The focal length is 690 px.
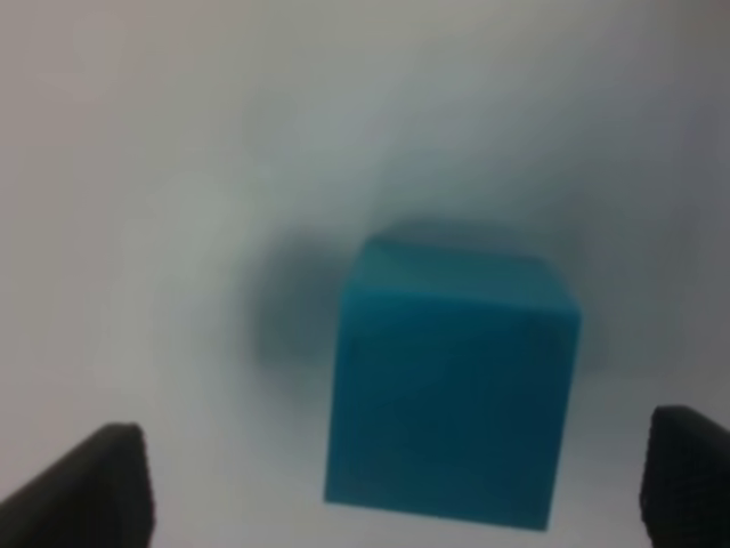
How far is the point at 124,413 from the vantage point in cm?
15.7

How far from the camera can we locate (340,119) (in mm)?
142

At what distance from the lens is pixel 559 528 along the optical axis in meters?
0.157

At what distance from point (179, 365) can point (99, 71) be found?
64mm

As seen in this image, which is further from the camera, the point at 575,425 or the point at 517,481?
the point at 575,425

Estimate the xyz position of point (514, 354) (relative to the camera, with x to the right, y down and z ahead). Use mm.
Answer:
(24, 13, 112)

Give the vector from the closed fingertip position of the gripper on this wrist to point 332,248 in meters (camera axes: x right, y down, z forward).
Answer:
(-0.010, -0.036, 0.027)

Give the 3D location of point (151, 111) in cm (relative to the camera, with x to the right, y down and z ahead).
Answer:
(-4.4, -3.4, 14.3)

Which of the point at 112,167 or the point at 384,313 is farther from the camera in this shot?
the point at 112,167

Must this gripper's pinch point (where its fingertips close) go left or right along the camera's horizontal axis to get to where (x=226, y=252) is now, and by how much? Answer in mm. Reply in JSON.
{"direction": "left", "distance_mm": 33}

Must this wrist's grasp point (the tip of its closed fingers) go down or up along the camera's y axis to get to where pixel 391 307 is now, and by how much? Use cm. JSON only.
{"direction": "up", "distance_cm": 2.5}

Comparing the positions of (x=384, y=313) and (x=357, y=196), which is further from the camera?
(x=357, y=196)

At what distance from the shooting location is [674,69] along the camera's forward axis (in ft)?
0.449

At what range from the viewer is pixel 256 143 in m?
0.144

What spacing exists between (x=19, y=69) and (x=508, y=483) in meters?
0.125

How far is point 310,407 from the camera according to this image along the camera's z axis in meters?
0.154

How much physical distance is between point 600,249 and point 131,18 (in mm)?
106

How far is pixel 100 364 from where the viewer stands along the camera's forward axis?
155mm

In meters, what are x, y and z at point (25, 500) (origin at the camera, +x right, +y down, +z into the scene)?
(-0.044, 0.029, 0.091)

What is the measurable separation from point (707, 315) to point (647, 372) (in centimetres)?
1.7

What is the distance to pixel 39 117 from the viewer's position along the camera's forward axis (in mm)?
145

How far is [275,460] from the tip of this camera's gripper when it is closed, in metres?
0.045

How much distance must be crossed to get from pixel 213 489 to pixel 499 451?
0.244 feet

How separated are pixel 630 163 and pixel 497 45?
3.6 centimetres

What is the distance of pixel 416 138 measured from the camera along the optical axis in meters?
0.142
